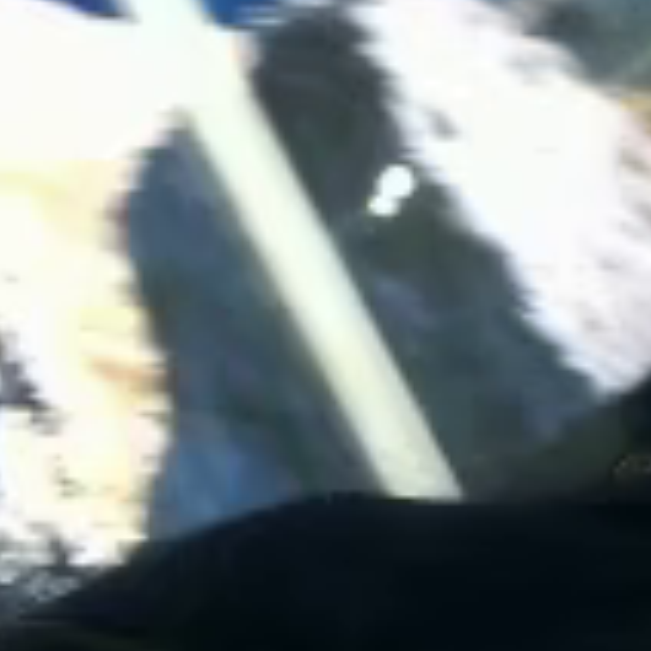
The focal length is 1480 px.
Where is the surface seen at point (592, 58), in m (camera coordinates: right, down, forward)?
(0.145, -0.145, 0.817)

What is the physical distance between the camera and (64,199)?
645mm

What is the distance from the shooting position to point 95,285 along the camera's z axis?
641 millimetres

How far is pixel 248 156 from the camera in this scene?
705 mm

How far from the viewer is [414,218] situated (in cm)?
73.3

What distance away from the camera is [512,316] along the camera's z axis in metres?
0.740

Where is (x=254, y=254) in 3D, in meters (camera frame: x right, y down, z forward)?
(-0.033, -0.033, 0.693)

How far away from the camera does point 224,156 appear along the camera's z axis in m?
0.699

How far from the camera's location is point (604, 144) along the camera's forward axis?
802 mm

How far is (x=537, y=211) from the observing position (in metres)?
0.766

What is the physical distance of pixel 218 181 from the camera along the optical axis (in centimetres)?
69.2

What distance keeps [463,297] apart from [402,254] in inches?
1.48

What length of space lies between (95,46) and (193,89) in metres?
0.051

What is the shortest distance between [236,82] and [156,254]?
0.102 m

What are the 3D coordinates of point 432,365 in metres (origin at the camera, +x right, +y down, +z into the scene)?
(0.052, 0.019, 0.718)

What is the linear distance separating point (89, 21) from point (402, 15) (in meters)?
0.171

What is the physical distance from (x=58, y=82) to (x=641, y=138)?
33.0 centimetres

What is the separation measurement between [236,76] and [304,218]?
75 mm
